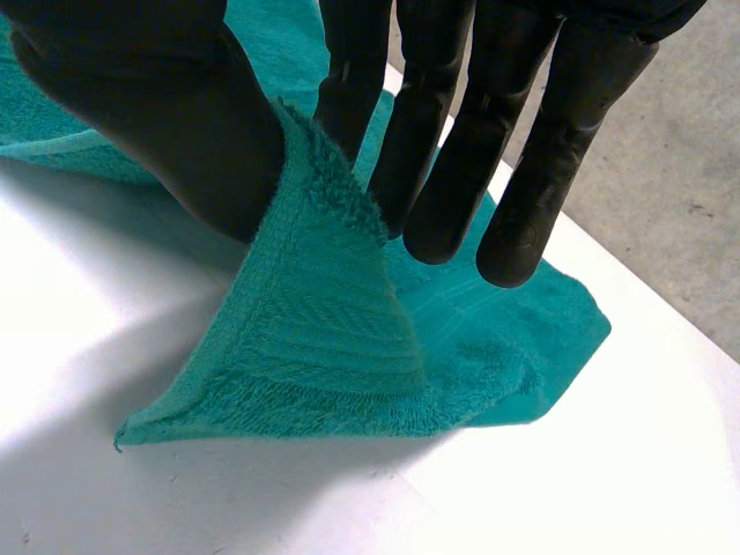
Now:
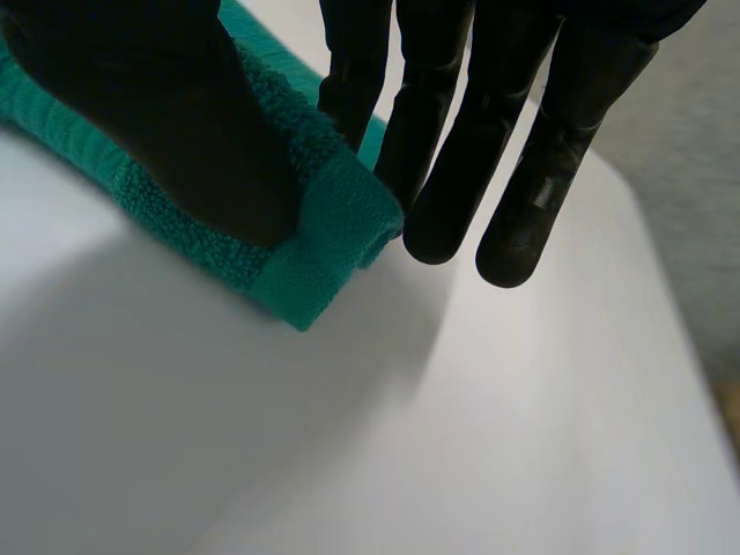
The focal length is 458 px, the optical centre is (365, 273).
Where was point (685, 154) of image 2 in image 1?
out of view
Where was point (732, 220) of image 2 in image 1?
out of view
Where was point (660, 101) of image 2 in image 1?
out of view
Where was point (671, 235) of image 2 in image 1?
out of view
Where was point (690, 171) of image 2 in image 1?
out of view
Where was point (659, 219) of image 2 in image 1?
out of view
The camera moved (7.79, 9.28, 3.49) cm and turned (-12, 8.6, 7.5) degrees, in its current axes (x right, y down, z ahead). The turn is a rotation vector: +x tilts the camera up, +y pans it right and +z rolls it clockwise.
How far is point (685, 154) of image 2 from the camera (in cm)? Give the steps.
Same point in image 1: out of view, so can't triangulate
Depth by eye ≈ 58.3 cm
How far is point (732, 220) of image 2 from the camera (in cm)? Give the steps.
Same point in image 1: out of view, so can't triangulate
Depth by eye ≈ 60.4 cm
